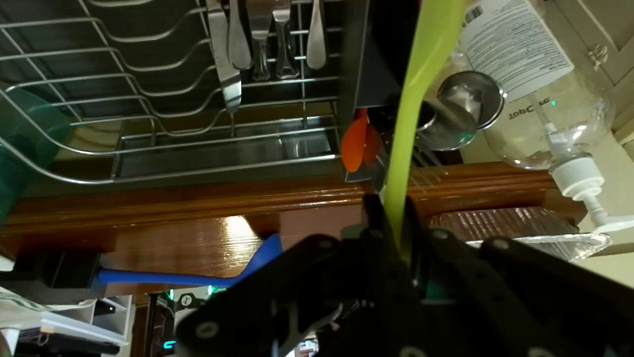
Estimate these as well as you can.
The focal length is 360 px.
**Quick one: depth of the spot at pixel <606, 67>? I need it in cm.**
It's 75.0 centimetres away.

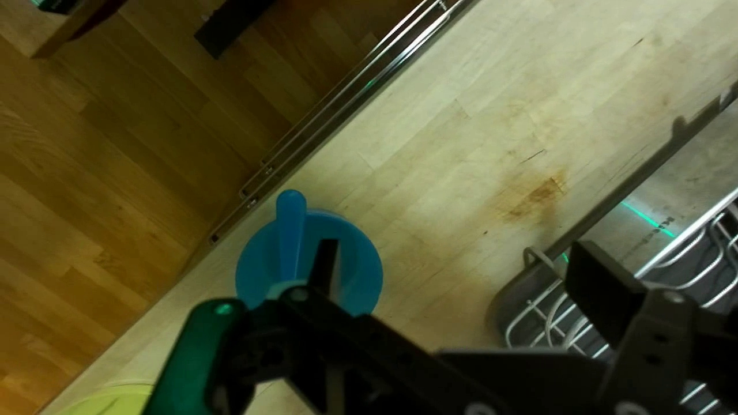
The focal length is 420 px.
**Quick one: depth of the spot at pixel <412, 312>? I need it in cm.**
It's 42.0 centimetres away.

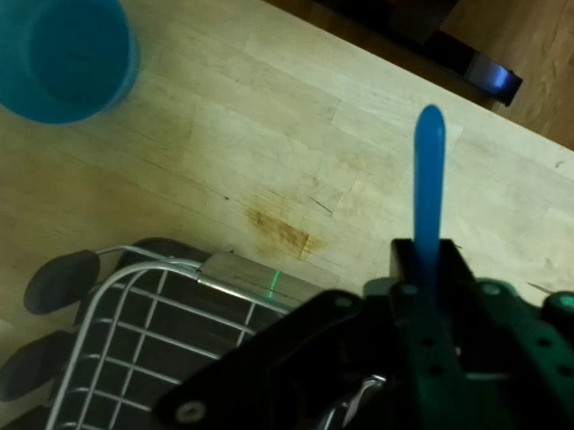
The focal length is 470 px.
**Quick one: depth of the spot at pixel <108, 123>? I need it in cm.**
It's 41.4 centimetres away.

